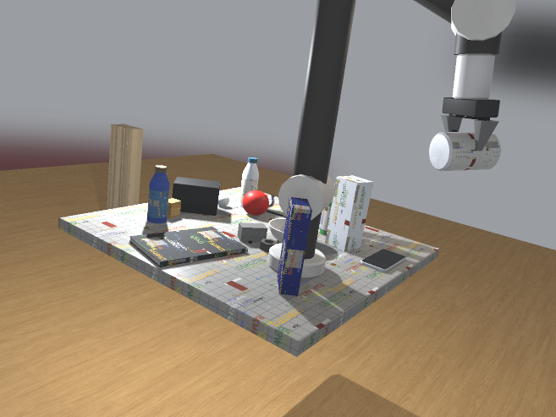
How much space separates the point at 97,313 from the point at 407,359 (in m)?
1.68

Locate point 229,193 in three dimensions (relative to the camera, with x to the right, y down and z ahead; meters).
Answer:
(-0.169, -0.053, 1.658)

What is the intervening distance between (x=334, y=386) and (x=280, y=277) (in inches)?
58.44

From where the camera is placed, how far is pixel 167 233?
3.813ft

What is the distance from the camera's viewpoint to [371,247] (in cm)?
131.8

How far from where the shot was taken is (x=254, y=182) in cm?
148.7

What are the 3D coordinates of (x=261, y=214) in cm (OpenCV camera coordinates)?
(-5.2, 1.8, 143.6)

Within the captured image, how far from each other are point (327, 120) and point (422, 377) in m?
1.89

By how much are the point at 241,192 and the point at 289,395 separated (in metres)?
1.11

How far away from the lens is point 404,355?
2.62 m

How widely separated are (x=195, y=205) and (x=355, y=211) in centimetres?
46.2

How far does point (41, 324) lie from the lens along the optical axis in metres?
2.37

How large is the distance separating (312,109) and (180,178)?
583mm

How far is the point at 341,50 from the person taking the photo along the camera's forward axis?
0.95m

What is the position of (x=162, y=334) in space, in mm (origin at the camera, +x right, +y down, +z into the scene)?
(-599, 651, 2449)

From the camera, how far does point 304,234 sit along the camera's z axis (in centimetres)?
92.5

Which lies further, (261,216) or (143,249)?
(261,216)

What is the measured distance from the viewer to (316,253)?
1111 millimetres

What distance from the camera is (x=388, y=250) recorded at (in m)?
1.28
